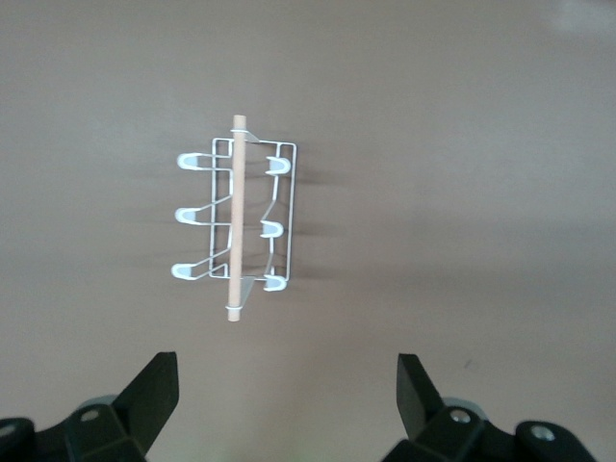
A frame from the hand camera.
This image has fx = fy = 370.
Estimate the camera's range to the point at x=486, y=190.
about 0.626 metres
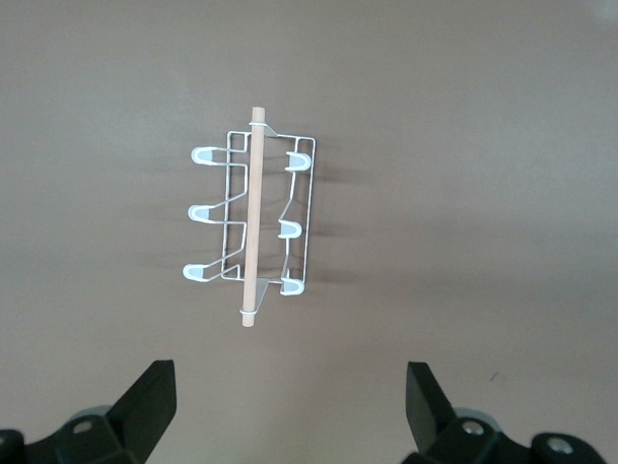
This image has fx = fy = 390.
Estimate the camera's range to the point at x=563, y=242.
about 0.621 metres
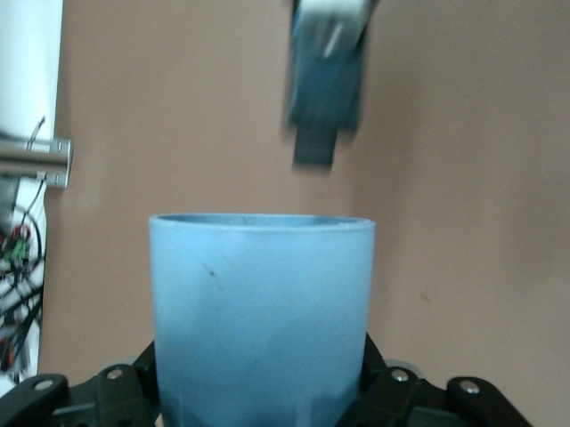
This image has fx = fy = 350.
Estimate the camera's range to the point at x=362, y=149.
about 0.541 metres
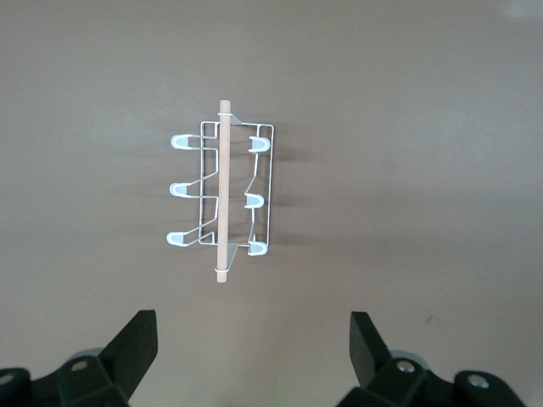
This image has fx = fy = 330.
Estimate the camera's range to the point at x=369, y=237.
about 0.635 metres
